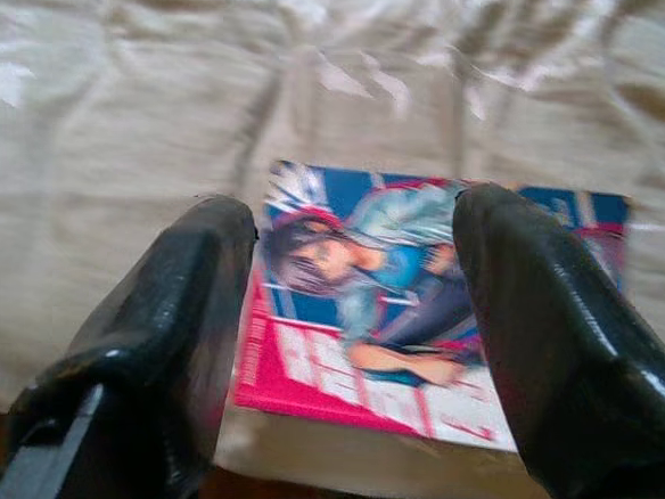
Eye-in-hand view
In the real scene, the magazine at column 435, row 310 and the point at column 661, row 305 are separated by 12.6 cm, point to point.
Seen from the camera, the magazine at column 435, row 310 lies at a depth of 24.8 cm.
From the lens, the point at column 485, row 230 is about 8.3 cm away.
